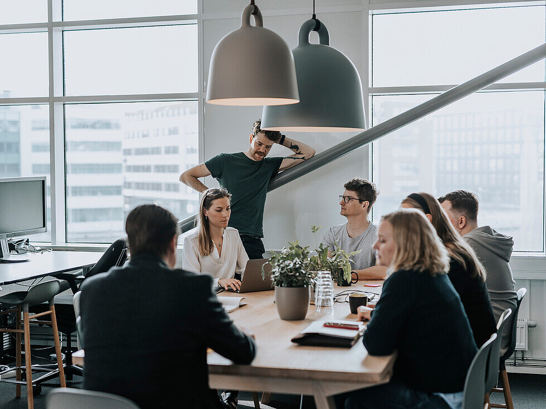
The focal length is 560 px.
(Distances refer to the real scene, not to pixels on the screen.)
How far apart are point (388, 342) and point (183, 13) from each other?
3817 millimetres

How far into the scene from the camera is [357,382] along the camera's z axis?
1740 mm

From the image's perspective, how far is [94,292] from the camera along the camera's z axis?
65.9 inches

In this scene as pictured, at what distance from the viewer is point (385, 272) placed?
3.41 m

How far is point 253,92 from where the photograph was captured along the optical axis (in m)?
2.05

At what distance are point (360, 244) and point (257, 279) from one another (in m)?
0.90

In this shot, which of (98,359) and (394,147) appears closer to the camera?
(98,359)

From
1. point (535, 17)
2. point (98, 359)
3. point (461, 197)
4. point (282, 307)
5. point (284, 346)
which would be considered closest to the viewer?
point (98, 359)

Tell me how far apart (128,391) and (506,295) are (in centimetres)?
211

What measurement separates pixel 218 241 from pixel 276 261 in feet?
3.36

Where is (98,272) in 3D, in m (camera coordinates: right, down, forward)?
(-1.12, 0.44, 3.55)

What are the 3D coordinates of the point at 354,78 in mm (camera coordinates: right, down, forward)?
(375, -582, 2584)

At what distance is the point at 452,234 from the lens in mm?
2438

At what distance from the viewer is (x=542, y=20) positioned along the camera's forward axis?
4335 mm

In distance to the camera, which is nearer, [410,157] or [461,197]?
[461,197]

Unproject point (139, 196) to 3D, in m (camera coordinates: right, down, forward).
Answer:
(-1.23, -0.08, 5.10)

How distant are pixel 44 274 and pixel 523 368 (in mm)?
3505

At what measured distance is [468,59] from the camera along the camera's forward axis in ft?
14.6

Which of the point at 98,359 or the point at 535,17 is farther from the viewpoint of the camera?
the point at 535,17

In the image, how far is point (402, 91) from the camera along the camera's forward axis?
14.8 ft

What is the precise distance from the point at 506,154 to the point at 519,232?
0.62 metres

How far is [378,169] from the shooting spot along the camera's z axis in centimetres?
464

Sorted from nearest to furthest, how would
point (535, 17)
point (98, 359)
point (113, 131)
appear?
point (98, 359)
point (535, 17)
point (113, 131)
